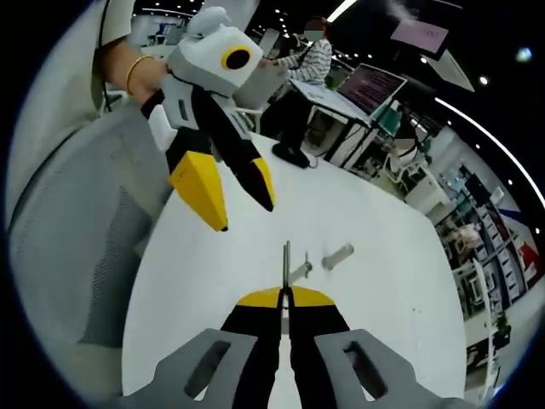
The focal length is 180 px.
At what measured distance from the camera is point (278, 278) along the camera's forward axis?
0.854 ft

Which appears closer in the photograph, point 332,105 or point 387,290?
point 387,290

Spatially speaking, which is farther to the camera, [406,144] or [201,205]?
[406,144]

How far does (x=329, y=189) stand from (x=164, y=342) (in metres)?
0.484

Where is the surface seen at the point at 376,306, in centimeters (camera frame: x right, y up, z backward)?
(19.5, -20.1, -29.3)

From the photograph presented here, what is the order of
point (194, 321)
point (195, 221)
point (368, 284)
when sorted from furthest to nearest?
1. point (368, 284)
2. point (195, 221)
3. point (194, 321)

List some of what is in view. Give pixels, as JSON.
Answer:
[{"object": "cotter pin", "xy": [287, 260]}]

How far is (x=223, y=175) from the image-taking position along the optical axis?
13.69 inches

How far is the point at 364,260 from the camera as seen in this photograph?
0.362m

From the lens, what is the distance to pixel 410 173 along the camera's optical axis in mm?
2895

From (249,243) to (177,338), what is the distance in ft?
0.597

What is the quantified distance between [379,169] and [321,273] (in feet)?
7.776

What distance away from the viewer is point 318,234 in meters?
0.352

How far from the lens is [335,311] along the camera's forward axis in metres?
0.072

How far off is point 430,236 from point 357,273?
690 millimetres

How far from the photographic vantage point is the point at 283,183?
1.348 feet

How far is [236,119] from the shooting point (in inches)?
5.18

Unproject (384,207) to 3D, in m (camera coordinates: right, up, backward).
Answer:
(0.372, 0.003, -0.579)
